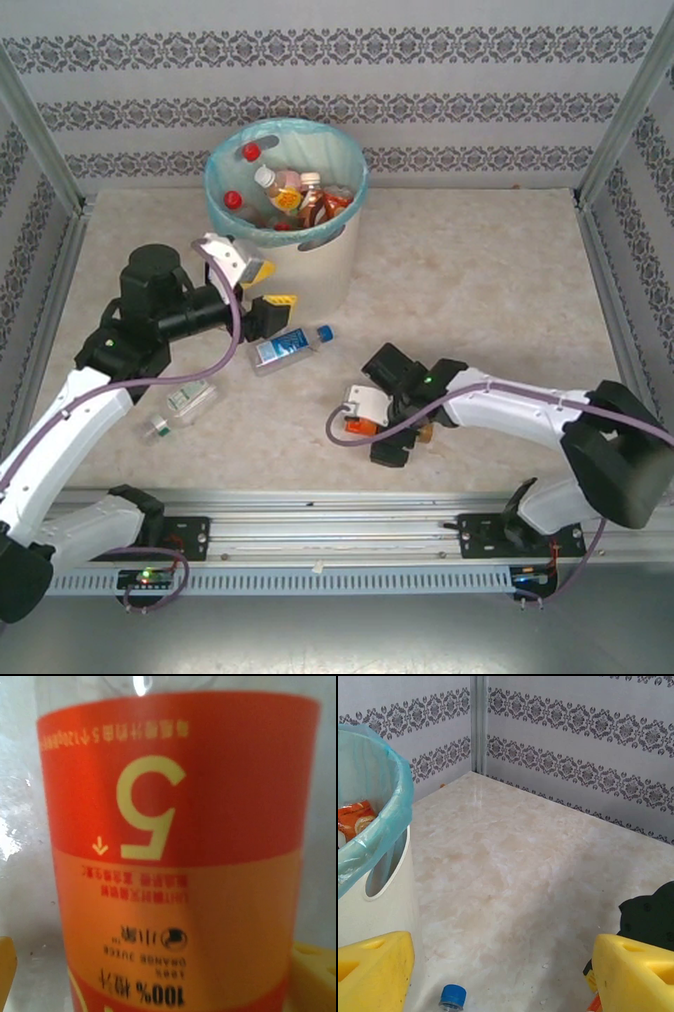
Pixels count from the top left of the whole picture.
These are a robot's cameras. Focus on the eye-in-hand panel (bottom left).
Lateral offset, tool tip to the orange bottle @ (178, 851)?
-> 0.7 cm to the right
